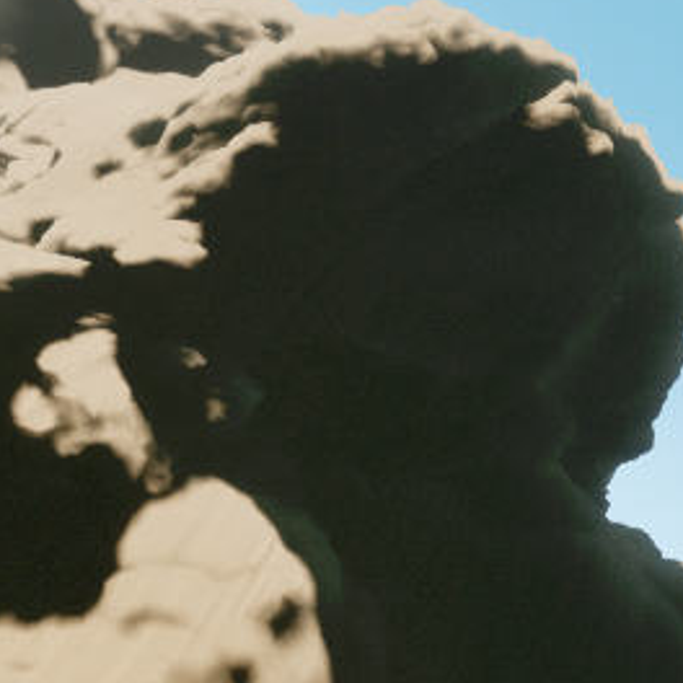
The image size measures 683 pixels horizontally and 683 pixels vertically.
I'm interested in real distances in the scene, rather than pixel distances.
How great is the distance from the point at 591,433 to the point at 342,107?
1018 inches

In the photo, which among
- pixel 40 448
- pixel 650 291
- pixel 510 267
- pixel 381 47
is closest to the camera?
pixel 40 448

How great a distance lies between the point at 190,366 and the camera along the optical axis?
3204 centimetres

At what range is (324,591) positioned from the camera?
30.5m

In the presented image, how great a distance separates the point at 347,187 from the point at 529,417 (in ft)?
48.2

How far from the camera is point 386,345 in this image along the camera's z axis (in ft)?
135

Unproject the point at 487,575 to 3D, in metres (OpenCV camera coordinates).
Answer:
(6.76, 10.04, 38.76)

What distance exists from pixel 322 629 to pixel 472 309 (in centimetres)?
1553

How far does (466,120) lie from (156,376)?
1773cm

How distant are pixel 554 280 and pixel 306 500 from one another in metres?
15.1

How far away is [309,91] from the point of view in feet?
114

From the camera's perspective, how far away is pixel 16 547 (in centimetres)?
2876

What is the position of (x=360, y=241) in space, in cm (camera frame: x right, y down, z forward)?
(102, -469, 3754)

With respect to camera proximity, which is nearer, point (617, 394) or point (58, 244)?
point (58, 244)

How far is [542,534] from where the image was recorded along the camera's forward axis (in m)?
41.3

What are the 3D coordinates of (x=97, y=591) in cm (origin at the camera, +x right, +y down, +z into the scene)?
(-706, 711, 2786)

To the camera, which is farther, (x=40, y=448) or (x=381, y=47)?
(x=381, y=47)

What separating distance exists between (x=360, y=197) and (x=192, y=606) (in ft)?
57.9

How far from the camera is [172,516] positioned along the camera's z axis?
29.4 m

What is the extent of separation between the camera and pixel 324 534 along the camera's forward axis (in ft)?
109

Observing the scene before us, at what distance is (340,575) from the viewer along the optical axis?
106 feet

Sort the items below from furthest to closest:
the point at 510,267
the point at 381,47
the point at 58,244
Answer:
the point at 510,267 → the point at 381,47 → the point at 58,244

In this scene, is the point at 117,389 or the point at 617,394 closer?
the point at 117,389
